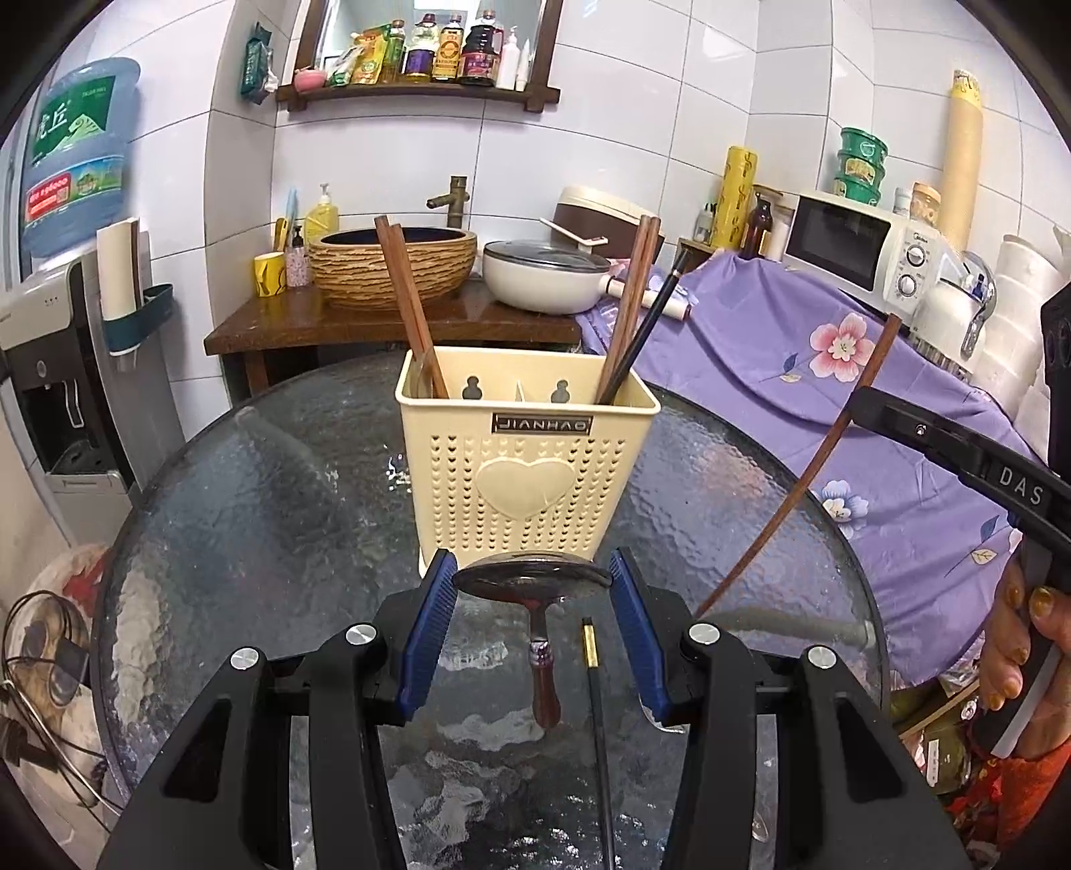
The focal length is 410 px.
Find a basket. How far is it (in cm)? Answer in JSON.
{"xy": [522, 466], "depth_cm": 22.8}
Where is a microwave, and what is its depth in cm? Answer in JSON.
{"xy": [842, 227], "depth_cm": 68.7}
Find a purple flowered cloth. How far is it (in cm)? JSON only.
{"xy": [771, 349], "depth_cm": 79.9}
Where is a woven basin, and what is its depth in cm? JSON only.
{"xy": [351, 276], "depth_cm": 68.3}
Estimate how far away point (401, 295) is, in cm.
22.1
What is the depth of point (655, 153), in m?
1.005
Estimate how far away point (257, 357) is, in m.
0.686
